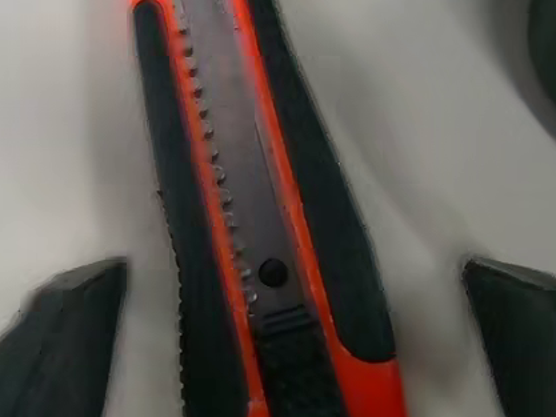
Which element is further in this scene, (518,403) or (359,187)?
(359,187)

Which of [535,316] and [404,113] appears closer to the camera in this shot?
[535,316]

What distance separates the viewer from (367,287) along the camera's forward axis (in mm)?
86

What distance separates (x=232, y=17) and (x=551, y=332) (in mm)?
78

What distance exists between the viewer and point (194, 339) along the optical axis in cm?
8.2

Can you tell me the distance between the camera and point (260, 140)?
9.6 cm

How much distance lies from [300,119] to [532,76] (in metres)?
0.054

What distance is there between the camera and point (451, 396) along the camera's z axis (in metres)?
0.097

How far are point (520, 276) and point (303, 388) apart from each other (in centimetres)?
4.0

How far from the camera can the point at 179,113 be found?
9.7 centimetres

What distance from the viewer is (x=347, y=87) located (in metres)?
0.113

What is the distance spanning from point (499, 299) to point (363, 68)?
0.178 feet

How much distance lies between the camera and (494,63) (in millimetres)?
112

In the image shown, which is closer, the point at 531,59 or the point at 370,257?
the point at 370,257

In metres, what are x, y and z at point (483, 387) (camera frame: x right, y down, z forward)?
(0.038, 0.033, 0.098)

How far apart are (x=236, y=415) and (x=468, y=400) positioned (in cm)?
4.5

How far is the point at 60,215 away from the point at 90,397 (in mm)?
39

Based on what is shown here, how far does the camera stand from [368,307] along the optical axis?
0.278ft

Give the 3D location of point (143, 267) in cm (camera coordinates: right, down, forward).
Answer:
(-2.6, 1.1, 10.1)

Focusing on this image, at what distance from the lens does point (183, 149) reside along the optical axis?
94 mm

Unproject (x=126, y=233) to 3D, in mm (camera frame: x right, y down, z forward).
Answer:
(-30, 5, 102)
